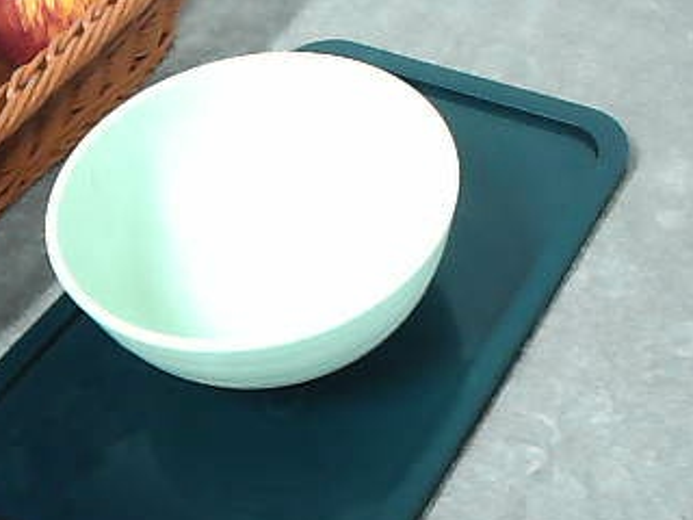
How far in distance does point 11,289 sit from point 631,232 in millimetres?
242

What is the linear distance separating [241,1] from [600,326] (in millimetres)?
260

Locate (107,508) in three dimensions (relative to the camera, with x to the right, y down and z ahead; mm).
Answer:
(-78, 81, 316)

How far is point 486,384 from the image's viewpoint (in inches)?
12.84

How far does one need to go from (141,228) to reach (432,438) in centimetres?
12.6

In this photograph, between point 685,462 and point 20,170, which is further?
point 20,170

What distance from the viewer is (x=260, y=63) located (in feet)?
1.171

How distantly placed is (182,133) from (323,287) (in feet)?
0.244

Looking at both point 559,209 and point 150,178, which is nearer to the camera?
point 150,178

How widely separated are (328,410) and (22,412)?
0.357ft

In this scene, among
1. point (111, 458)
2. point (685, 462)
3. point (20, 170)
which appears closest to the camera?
point (685, 462)

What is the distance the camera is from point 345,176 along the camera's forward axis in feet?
1.188

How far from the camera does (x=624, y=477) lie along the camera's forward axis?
11.99 inches

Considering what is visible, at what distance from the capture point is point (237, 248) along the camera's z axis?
1.207 feet

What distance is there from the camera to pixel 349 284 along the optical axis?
0.354 metres

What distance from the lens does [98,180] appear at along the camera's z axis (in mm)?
337

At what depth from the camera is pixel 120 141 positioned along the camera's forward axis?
343 millimetres

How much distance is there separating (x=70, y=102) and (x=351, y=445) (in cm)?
19.6

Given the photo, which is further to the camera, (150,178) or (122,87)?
(122,87)

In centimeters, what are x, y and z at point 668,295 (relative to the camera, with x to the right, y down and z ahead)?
(11.6, 1.3, 34.9)

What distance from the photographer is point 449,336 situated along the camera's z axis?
0.344 meters

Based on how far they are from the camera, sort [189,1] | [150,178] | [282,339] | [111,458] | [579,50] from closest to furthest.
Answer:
1. [282,339]
2. [111,458]
3. [150,178]
4. [579,50]
5. [189,1]

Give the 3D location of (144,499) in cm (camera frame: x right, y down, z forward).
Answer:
(-6.6, 7.8, 31.7)
